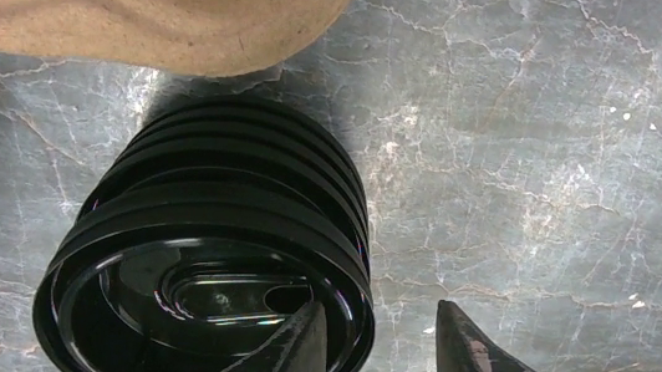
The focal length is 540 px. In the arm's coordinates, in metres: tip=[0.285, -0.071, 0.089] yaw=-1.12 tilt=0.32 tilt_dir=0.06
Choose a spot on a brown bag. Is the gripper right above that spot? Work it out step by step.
Brown bag: at (188, 9)
Spot straight below the gripper: (378, 310)
Offset right in the image ≈ -0.036 m
Offset up in the image ≈ 0.079 m
Image right, in the arm's axes = (cos(yaw), sin(yaw)) = (cos(-1.12), sin(-1.12)) = (0.436, -0.900)
Image up, in the arm's axes = (-sin(yaw), cos(yaw)) = (0.900, 0.436)
Move = offset right · image right + offset up · image up = -0.036 · (0.436, -0.900) + 0.079 · (0.900, 0.436) = (0.055, 0.067) m
Target = tip + move = (0.285, -0.071) + (0.055, 0.067) = (0.340, -0.004) m
Length of the move = √(0.055² + 0.067²) = 0.087 m
Lined up (within 0.02 m)? 0.087 ≥ 0.02, so no
